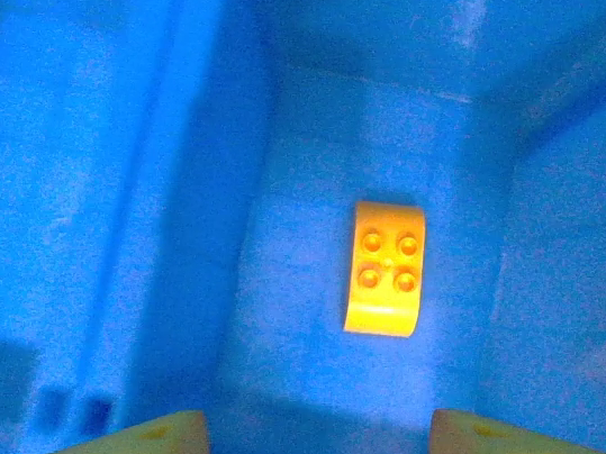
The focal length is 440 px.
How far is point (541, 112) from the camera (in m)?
0.196
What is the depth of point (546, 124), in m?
0.191
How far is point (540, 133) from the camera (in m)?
0.195
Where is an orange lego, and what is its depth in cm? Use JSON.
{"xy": [389, 242], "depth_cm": 19.6}
